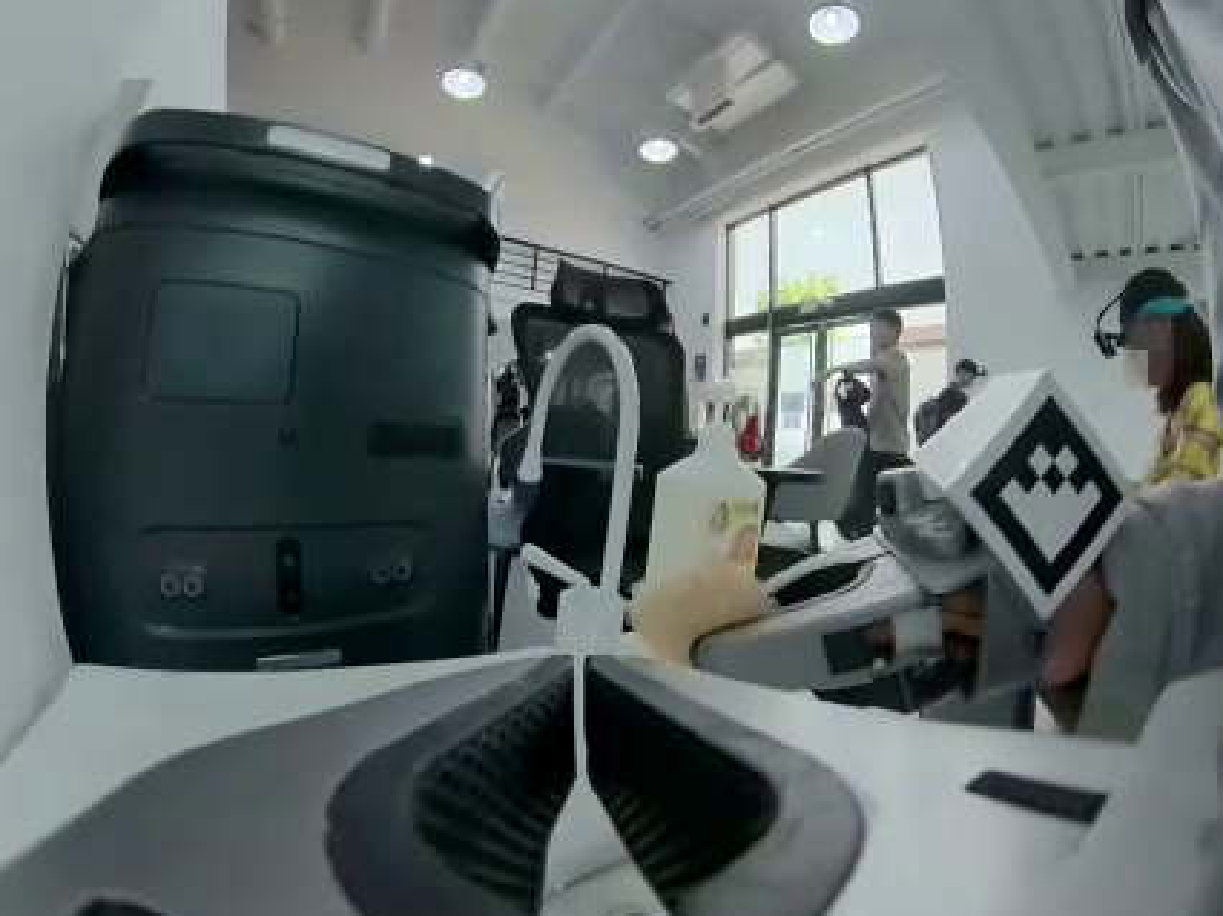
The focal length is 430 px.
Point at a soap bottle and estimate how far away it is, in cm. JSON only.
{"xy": [710, 498], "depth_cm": 37.2}
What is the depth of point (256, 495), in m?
0.395
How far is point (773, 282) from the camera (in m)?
5.741
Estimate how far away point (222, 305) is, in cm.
36.3
